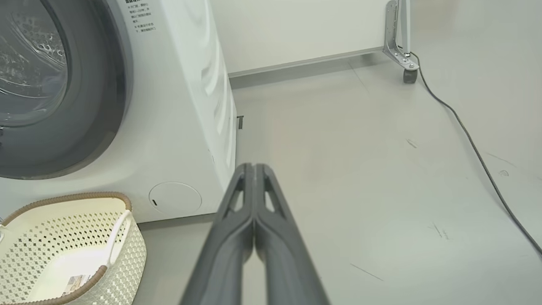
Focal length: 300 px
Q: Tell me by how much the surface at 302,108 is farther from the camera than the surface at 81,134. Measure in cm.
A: 54.4 centimeters.
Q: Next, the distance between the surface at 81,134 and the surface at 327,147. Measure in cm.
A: 57.9 centimeters.
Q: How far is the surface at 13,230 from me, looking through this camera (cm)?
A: 54.3 centimeters.
